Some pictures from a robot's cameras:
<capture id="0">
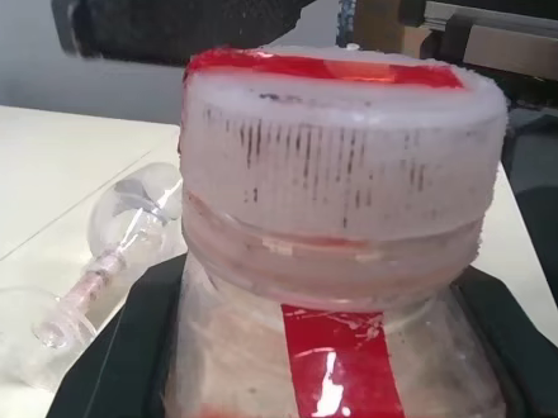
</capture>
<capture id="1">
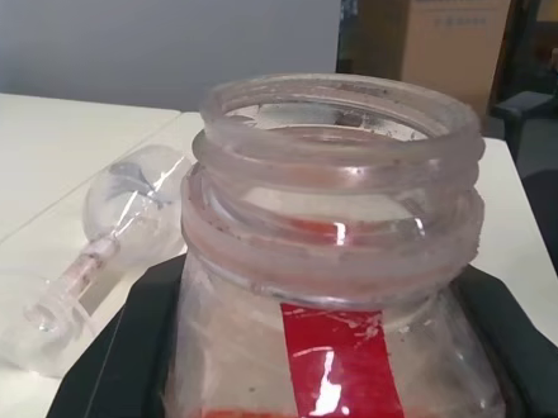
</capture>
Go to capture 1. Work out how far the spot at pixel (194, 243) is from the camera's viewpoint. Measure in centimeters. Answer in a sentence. From where the picture was taken, the spot at pixel (194, 243) is about 6.6 centimeters away.
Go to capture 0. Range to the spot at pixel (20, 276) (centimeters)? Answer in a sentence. The spot at pixel (20, 276) lies at roughly 33.2 centimeters from the camera.
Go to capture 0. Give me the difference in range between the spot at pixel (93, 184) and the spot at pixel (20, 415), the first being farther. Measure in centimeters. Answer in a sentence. Subtracting the depth of the spot at pixel (20, 415) from that of the spot at pixel (93, 184) gives 23.3 centimeters.
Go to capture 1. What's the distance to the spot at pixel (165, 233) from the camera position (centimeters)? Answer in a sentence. The range from the camera to the spot at pixel (165, 233) is 30.9 centimeters.
